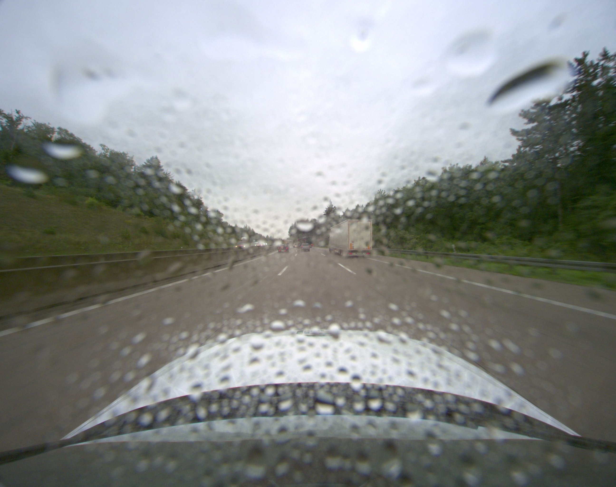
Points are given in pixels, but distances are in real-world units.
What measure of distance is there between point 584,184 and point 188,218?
85.6 meters

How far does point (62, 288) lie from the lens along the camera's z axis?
20.5 ft

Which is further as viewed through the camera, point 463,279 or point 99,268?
point 463,279

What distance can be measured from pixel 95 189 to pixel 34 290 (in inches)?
3177

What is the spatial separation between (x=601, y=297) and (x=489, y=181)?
3423 cm

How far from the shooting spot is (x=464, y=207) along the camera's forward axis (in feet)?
111

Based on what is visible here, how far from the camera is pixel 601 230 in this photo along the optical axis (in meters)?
12.0

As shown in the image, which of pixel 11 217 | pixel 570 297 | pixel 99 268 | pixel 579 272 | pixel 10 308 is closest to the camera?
pixel 10 308

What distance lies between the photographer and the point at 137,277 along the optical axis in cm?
897

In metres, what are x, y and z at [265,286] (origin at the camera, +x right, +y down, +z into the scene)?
(-1.67, 1.59, 8.29)

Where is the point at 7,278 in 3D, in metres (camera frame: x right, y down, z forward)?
(-6.83, 0.80, 5.16)

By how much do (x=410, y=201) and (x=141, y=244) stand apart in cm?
5596

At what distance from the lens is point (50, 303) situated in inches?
231

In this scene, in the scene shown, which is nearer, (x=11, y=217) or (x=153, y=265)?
(x=153, y=265)

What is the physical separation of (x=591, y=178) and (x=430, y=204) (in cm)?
3072

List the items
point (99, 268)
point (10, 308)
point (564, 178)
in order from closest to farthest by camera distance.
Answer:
point (10, 308), point (99, 268), point (564, 178)

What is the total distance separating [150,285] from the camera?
30.0ft

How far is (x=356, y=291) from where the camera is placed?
732 cm

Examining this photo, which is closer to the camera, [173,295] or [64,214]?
[173,295]

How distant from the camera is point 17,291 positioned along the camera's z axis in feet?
17.4

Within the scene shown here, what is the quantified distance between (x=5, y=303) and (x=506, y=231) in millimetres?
35359

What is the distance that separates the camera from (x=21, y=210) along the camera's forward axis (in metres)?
29.5

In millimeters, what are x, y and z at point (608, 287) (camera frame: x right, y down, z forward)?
(9225, 1388, 7184)
